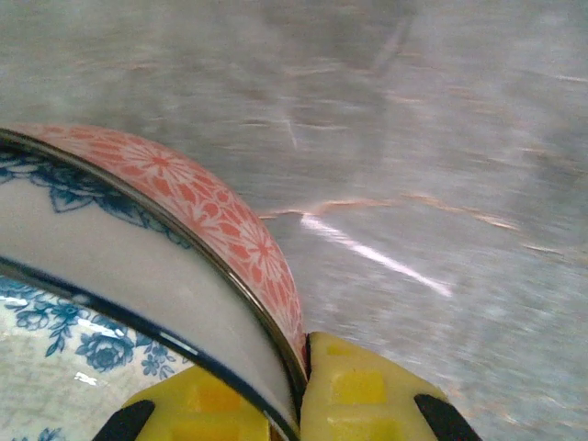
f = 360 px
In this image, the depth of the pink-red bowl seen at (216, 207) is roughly 2.9 inches.
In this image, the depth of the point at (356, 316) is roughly 6.0 inches.
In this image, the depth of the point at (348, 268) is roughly 5.6 inches.
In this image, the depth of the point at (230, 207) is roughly 3.1 inches.
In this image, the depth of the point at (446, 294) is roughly 5.7 inches.
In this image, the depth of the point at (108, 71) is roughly 4.3 inches.
